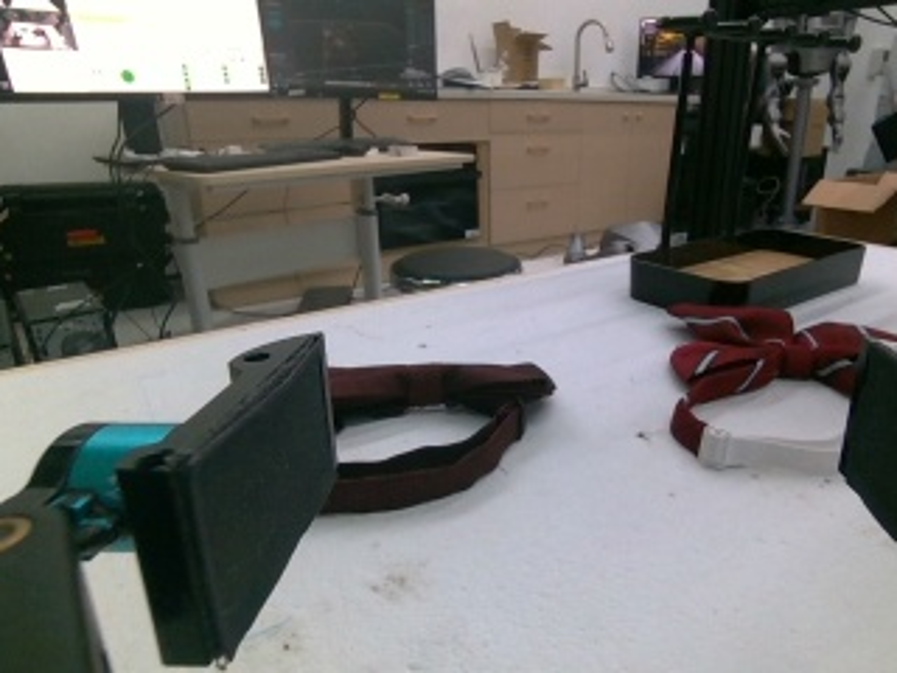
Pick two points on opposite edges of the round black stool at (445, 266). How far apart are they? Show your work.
Physical size: about 30.6 cm
Opposite edges: (392, 275), (511, 255)
Size in pixels = sqrt((511 - 392)^2 + (275 - 255)^2) = 121 px
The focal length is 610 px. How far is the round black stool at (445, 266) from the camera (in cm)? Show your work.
Depth = focal length * physical size / size in pixels = 610 * 30.6 / 121 = 154.3 cm
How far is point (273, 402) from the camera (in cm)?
7.8
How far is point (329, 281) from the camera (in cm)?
257.7
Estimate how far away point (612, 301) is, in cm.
45.1
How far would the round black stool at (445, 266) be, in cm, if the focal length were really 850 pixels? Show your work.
Depth = focal length * physical size / size in pixels = 850 * 30.6 / 121 = 215.0 cm
